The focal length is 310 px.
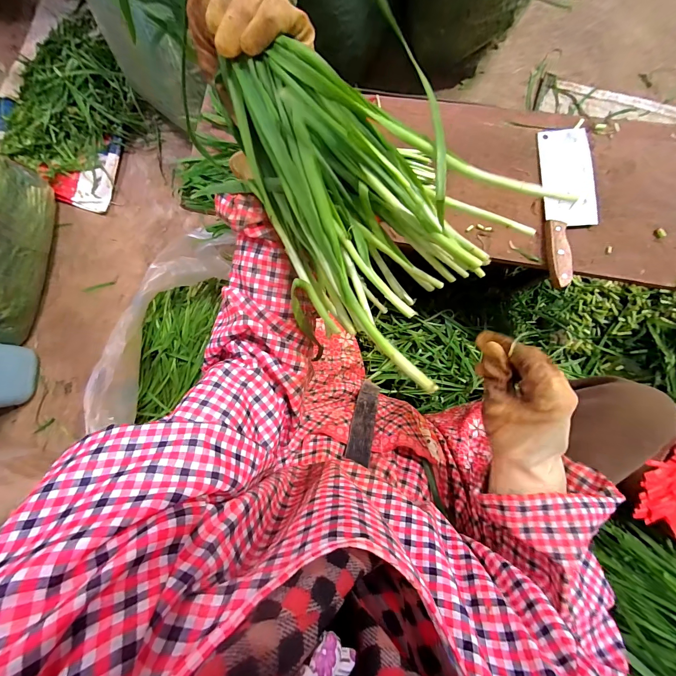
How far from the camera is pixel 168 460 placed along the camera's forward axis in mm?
183

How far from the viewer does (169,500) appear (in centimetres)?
16.5

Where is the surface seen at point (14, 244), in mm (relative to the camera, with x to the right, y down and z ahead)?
(-908, -263, 863)

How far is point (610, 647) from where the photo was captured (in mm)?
265

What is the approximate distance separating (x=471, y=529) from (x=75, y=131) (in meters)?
1.485

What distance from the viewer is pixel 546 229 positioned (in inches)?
20.51

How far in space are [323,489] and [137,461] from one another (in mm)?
129

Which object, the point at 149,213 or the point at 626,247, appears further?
the point at 149,213

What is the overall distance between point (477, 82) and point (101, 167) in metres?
1.227

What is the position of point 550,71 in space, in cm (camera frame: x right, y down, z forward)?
(64.7, -81.2, 93.8)

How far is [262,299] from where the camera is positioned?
0.286m

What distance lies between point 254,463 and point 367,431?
20.3cm

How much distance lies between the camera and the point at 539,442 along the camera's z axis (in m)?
0.264

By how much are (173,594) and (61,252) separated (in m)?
1.263

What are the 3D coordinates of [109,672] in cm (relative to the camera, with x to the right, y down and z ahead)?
(-8.6, 12.7, 11.7)

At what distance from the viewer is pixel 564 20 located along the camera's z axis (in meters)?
0.952

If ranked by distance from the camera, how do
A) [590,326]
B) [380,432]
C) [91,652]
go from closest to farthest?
[91,652]
[380,432]
[590,326]

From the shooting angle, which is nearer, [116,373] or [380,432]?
[380,432]

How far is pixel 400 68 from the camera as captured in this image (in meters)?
0.909

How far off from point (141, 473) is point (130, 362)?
0.596 meters

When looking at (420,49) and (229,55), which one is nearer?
(229,55)

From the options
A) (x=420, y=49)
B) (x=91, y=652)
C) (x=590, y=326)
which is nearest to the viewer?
(x=91, y=652)

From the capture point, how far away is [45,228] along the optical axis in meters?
0.948
